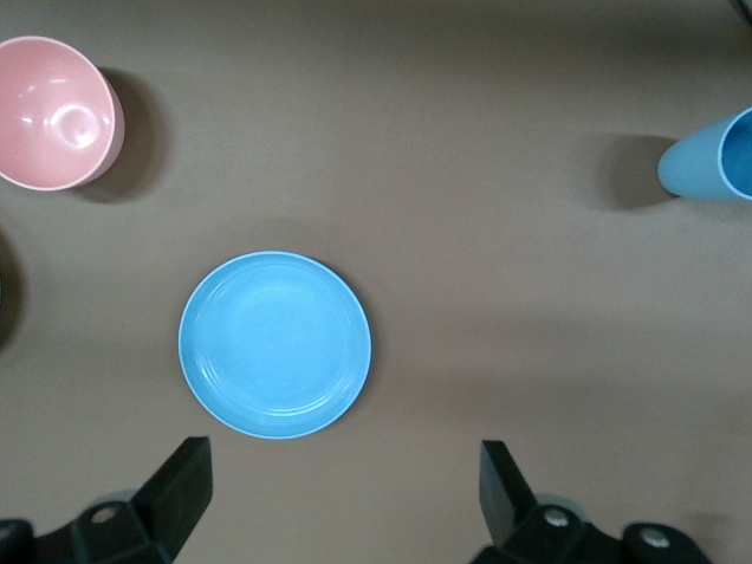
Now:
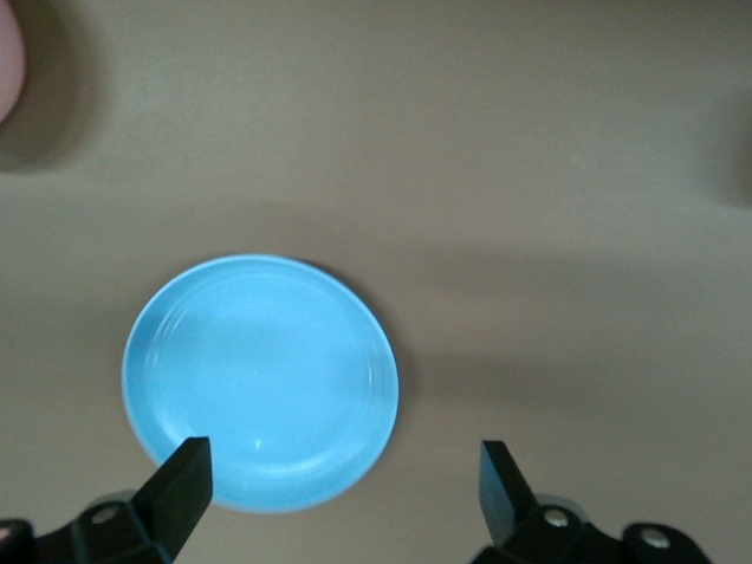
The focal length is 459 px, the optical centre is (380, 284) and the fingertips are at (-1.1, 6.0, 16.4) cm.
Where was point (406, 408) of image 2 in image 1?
[380, 363]
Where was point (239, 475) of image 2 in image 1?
[259, 415]
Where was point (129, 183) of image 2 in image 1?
[185, 207]
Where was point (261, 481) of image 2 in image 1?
[276, 419]
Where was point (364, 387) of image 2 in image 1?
[349, 346]
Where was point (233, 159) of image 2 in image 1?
[255, 189]
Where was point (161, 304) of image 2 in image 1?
[207, 286]
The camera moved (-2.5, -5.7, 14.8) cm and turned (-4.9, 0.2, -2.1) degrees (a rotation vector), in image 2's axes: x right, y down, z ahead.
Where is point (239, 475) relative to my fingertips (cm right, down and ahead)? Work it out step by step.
Match in image 1: (259, 415)
Lens distortion: small
Without the rotation = (259, 415) rotated by (4.9, -0.2, 2.1) degrees = (256, 369)
Parallax in y = 369 - 475 = -106 px
Pixels from centre = 369 - 284 = 85 px
Depth = (focal length * move down - pixels from centre * move ahead) / parallax = (459 * (-5.7) - 85 * 14.8) / (-106) = (-2616.3 - 1258) / (-106) = -3874.3 / (-106) = 36.6 cm
Right of the camera ~ -11.3 cm
Down from the camera ~ 15.4 cm
From the fingertips = (right, down, depth) - fingertips = (-11.3, 15.4, 36.6) - (-1.1, 6.0, 16.4) = (-10.2, 9.4, 20.2) cm
Between the fingers? no
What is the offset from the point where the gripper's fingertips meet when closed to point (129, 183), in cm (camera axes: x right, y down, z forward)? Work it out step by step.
Match in image 1: (185, 207)
Lens distortion: small
Without the rotation = (185, 207) rotated by (4.9, -0.2, 2.1) degrees = (183, 158)
Parallax in x = 183 - 129 = 54 px
Pixels from centre = 183 - 380 = -197 px
Depth = (focal length * move right - pixels from centre * move ahead) / parallax = (459 * (-2.5) - (-197) * 14.8) / 54 = (-1147.5 - (-2915.6)) / 54 = 1768.1 / 54 = 32.7 cm
Right of the camera ~ -18.0 cm
Down from the camera ~ -7.3 cm
From the fingertips = (right, down, depth) - fingertips = (-18.0, -7.3, 32.7) - (-1.1, 6.0, 16.4) = (-16.9, -13.3, 16.3) cm
Between the fingers? no
